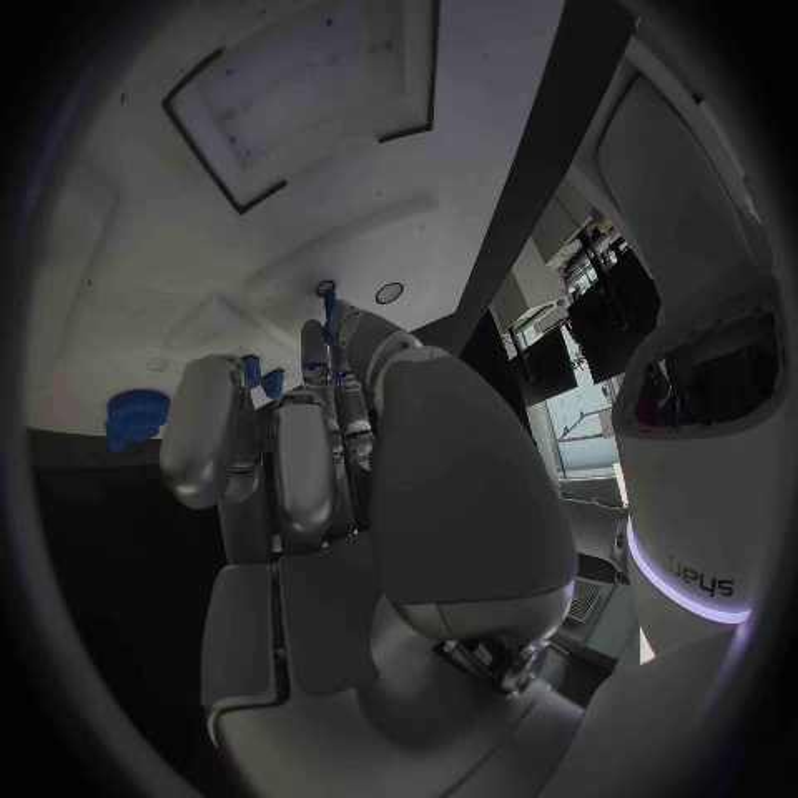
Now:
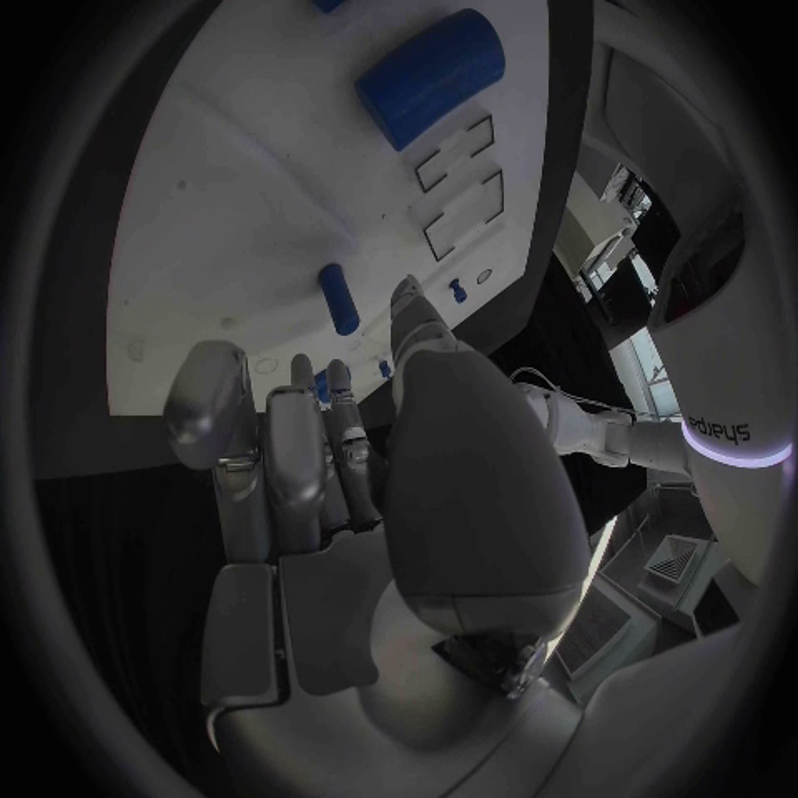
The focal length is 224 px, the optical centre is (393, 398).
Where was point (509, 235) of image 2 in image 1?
[443, 233]
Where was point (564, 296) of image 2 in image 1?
[489, 349]
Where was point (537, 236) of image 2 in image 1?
[485, 261]
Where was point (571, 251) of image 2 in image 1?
[504, 309]
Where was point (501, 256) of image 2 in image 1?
[423, 269]
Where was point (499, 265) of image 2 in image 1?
[419, 283]
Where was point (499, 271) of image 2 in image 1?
[418, 295]
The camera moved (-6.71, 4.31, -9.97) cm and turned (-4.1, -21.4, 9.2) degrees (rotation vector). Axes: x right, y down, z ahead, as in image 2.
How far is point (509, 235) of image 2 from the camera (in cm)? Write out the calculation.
In image 1: (443, 233)
Lens distortion: too large to triangulate
Depth by eye ~ 20.5 cm
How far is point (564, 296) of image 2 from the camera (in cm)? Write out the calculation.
In image 1: (489, 349)
Lens distortion: too large to triangulate
Depth by eye ~ 116.6 cm
